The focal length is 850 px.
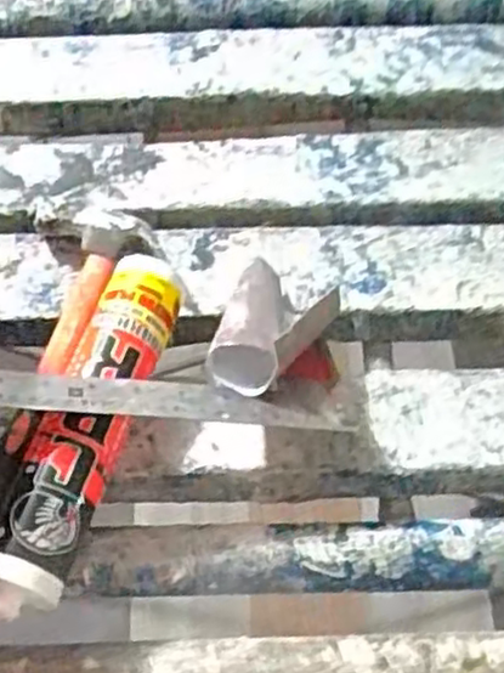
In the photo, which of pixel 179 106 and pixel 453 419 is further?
pixel 179 106

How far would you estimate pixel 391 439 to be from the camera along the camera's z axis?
0.52 meters

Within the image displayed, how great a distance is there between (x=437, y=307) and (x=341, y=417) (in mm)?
136

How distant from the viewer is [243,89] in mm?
667

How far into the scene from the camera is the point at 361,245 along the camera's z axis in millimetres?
596

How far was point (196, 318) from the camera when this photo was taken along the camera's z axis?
574 mm

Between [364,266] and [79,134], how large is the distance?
0.815ft

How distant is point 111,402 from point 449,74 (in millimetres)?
389

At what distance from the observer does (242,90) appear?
0.67 metres

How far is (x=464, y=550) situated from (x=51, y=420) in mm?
246

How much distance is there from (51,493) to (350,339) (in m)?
0.24

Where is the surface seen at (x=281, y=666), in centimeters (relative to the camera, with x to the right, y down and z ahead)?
(1.7, 18.3, 46.0)

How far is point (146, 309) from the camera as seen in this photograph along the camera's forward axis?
0.51m

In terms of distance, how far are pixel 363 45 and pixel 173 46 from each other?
147 millimetres

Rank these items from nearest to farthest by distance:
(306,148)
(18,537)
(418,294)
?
(18,537) → (418,294) → (306,148)

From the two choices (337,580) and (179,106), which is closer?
(337,580)

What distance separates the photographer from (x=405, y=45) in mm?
686

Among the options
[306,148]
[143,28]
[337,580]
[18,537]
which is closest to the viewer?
[18,537]

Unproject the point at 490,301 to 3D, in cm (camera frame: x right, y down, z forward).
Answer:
(15.6, -2.2, 57.5)

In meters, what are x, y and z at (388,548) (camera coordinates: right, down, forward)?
(0.078, 0.121, 0.483)

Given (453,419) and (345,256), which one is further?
(345,256)

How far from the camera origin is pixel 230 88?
666 millimetres

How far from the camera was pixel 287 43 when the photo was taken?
2.247 feet
